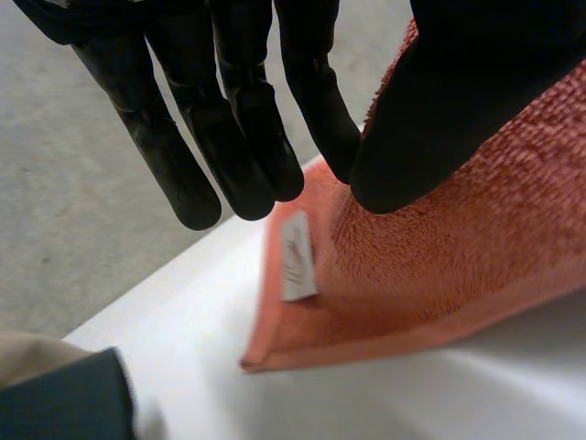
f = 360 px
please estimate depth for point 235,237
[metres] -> The depth is 0.466 metres.
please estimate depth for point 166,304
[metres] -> The depth is 0.378 metres.
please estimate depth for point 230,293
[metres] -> The depth is 0.312 metres.
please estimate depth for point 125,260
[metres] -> The depth is 0.529 metres.
